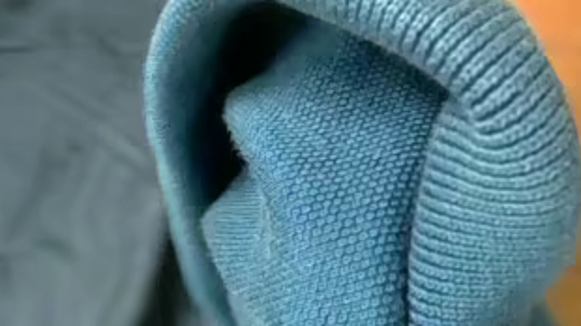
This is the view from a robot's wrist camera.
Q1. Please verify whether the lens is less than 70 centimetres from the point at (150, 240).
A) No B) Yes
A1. B

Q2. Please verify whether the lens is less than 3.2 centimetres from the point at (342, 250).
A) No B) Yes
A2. A

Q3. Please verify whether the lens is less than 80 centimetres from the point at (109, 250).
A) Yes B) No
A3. A

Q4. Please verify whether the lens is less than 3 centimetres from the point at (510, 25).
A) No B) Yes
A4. A

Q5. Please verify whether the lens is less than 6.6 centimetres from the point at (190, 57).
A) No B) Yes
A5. A

